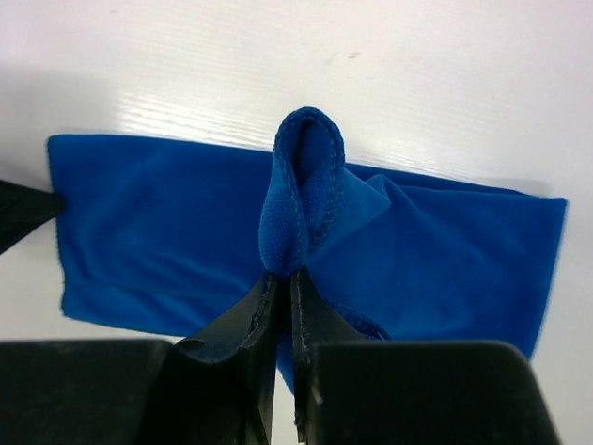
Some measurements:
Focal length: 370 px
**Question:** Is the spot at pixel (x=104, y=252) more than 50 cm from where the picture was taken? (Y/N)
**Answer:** N.

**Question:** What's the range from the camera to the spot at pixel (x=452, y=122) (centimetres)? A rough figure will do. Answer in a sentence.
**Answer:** I'd estimate 27 cm.

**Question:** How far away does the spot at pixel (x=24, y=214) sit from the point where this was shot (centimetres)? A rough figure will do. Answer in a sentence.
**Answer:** The spot at pixel (x=24, y=214) sits about 27 cm away.

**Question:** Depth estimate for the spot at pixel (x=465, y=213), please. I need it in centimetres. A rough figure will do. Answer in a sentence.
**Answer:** The spot at pixel (x=465, y=213) sits about 27 cm away.

